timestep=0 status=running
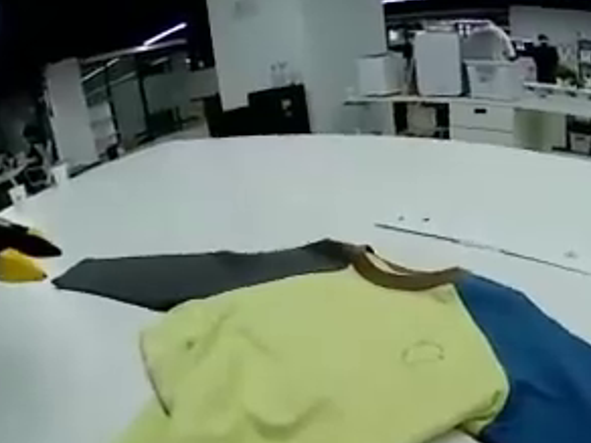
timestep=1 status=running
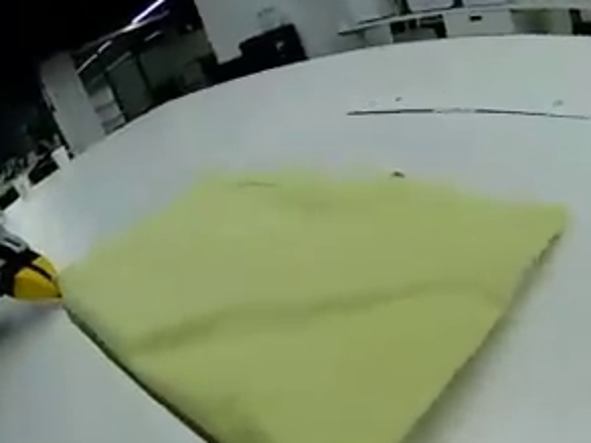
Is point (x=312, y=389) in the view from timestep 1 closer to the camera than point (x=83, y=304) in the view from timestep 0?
yes

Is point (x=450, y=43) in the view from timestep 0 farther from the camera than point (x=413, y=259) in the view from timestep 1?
yes

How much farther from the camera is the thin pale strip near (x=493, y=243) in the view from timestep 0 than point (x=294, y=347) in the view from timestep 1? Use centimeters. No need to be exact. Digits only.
30

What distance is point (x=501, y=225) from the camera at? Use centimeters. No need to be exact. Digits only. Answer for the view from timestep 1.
20

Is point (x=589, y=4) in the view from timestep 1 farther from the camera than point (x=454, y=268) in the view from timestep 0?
yes

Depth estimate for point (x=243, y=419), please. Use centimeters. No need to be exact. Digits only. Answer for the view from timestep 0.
24

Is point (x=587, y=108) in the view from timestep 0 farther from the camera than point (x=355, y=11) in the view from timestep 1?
no

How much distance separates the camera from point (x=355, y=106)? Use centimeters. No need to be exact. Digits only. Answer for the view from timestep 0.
297

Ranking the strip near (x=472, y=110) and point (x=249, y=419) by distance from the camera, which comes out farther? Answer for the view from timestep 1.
strip near (x=472, y=110)

